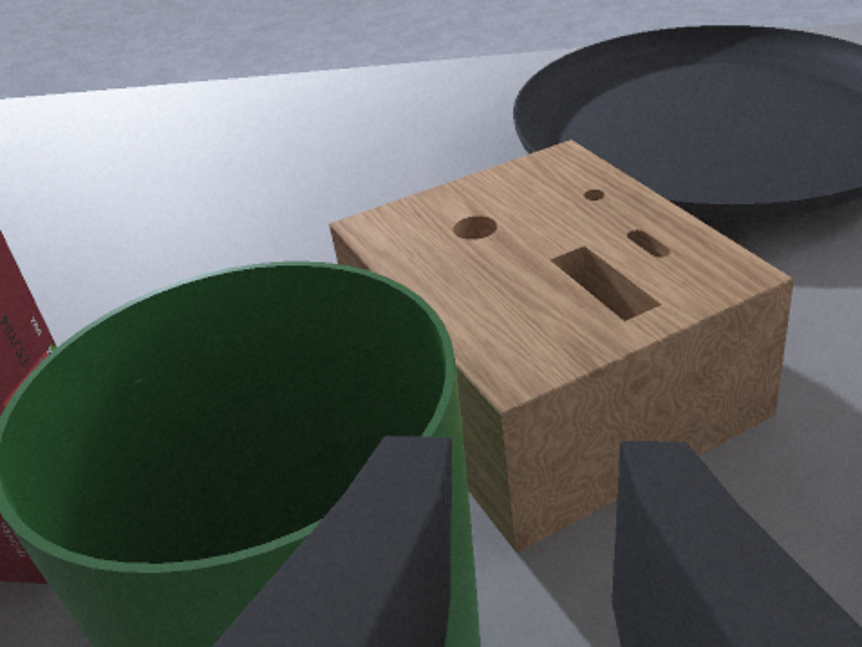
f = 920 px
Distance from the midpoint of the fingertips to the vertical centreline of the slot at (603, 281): 18.2 centimetres
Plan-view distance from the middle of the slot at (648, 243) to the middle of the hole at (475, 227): 6.6 centimetres
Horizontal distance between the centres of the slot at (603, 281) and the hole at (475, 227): 6.1 centimetres
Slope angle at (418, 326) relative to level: 88°
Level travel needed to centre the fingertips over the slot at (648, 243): 20.7 centimetres
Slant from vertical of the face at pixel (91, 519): 2°
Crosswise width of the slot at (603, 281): 1.5 centimetres
